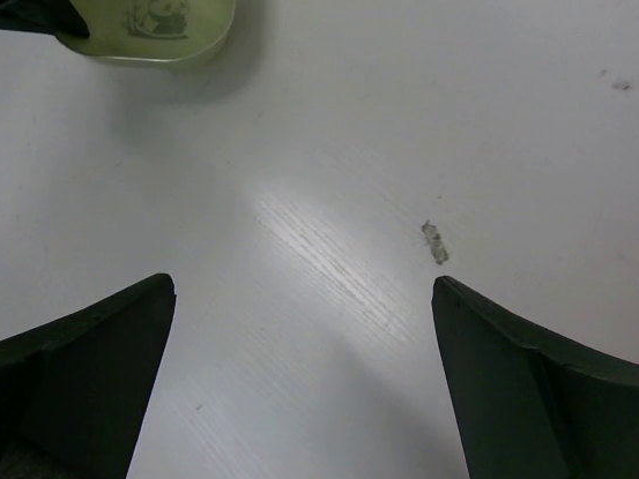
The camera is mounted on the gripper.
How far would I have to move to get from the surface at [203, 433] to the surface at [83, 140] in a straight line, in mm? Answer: My estimate is 279 millimeters.
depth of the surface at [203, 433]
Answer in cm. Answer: About 32.3 centimeters from the camera.
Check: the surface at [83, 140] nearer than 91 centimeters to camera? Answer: Yes
